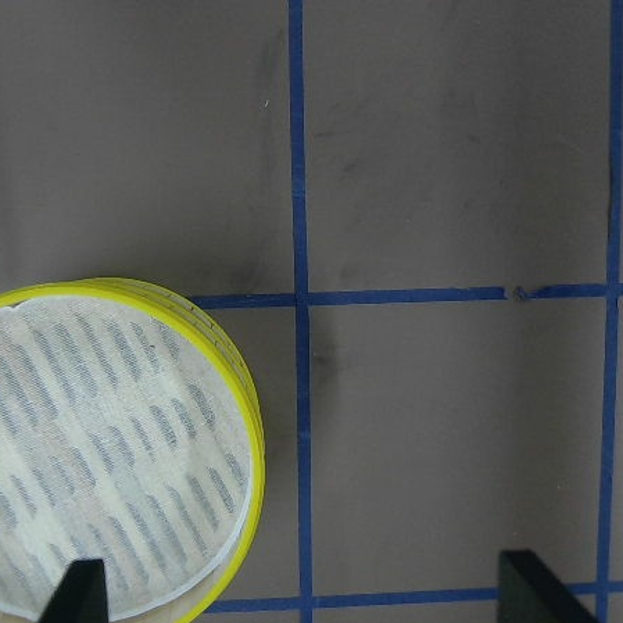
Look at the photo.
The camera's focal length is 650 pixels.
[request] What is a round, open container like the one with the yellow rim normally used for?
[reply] It is normally used for holding or storing things.
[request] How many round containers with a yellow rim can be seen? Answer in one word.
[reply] One
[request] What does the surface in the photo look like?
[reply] It is a flat, dull grey surface marked with a grid of blue lines.
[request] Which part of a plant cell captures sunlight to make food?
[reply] The chloroplast
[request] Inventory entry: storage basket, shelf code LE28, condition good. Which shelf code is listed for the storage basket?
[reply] LE28
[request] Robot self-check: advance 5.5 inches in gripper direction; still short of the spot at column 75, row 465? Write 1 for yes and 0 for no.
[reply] 1
